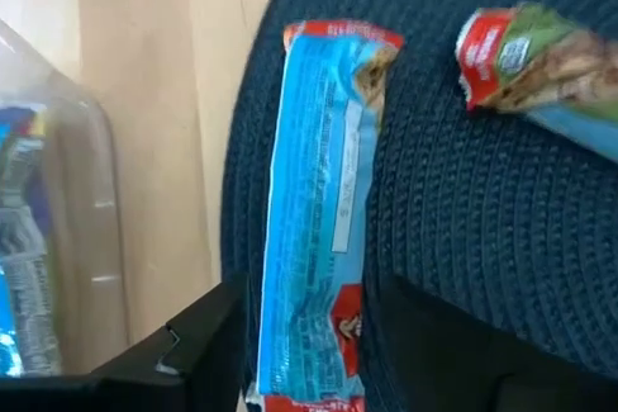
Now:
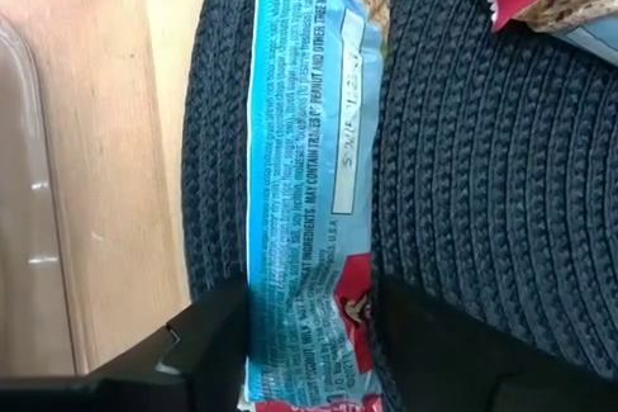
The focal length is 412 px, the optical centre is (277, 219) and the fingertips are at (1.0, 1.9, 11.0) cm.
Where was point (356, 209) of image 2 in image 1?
[350, 249]
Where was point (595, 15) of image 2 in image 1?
[541, 104]
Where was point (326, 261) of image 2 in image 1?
[324, 288]
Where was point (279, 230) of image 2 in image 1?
[289, 261]
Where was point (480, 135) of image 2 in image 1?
[459, 189]
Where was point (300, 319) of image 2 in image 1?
[302, 330]
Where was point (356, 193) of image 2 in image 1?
[351, 237]
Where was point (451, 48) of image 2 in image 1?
[435, 121]
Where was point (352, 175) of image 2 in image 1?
[348, 223]
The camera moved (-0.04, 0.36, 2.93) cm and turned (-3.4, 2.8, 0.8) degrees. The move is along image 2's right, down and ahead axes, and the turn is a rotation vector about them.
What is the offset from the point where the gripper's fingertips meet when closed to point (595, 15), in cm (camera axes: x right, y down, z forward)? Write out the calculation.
Match in image 1: (541, 104)
Lens distortion: small
Corrected for the turn = (541, 104) rotated by (3.4, -2.8, -0.8) degrees = (516, 77)
Shift in x = 516 - 595 = -79 px
Pixels from centre = 516 - 277 = 239 px
Depth = (focal length · move right - pixels from centre · move ahead) / shift = (412 · (-0.04) - 239 · 2.93) / (-79) = (-16.48 - 700.27) / (-79) = -716.75 / (-79) = 9.1 cm
Right of the camera = (x - centre x) · depth / focal length = (595 - 277) · 9.1 / 412 = 7.0 cm
Down from the camera = (y - centre y) · depth / focal length = (15 - 219) · 9.1 / 412 = -4.5 cm
From the fingertips = (right, down, depth) - fingertips = (7.0, -4.5, 9.1) - (1.0, 1.9, 11.0) = (6.0, -6.4, -1.9) cm
Is that point where the fingertips would close? no
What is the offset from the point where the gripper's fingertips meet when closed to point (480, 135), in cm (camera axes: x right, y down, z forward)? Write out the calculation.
Match in image 1: (459, 189)
Lens distortion: small
Corrected for the turn = (459, 189) rotated by (3.4, -2.8, -0.8) degrees = (436, 163)
Shift in x = 436 - 480 = -44 px
Pixels from centre = 436 - 277 = 159 px
Depth = (focal length · move right - pixels from centre · move ahead) / shift = (412 · (-0.04) - 159 · 2.93) / (-44) = (-16.48 - 465.87) / (-44) = -482.35 / (-44) = 11.0 cm
Right of the camera = (x - centre x) · depth / focal length = (480 - 277) · 11.0 / 412 = 5.4 cm
Down from the camera = (y - centre y) · depth / focal length = (135 - 219) · 11.0 / 412 = -2.2 cm
From the fingertips = (right, down, depth) - fingertips = (5.4, -2.2, 11.0) - (1.0, 1.9, 11.0) = (4.4, -4.1, 0.0) cm
Is that point where the fingertips would close? no
